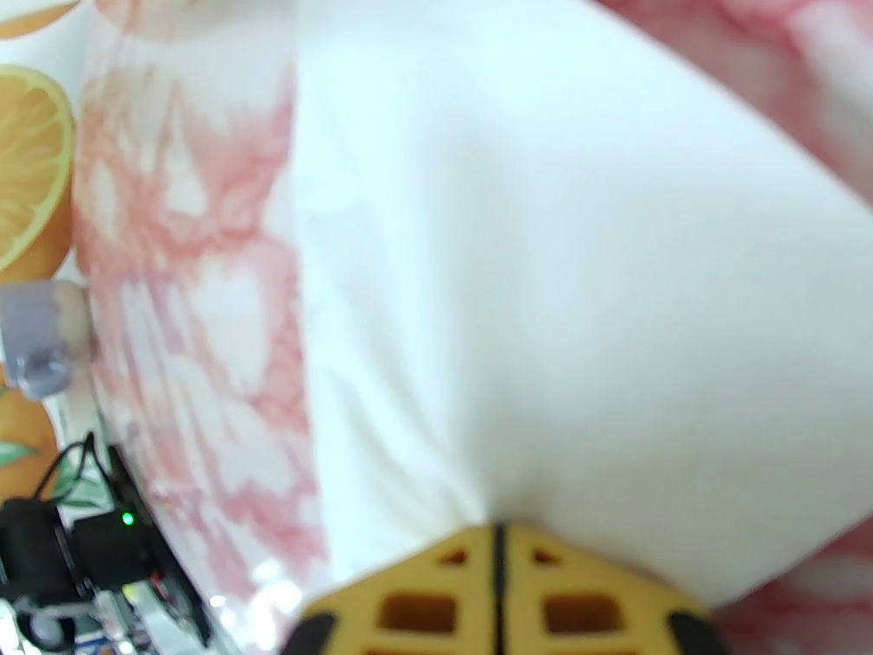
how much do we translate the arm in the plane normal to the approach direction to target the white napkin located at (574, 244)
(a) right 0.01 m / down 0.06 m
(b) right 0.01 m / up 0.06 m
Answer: (b)
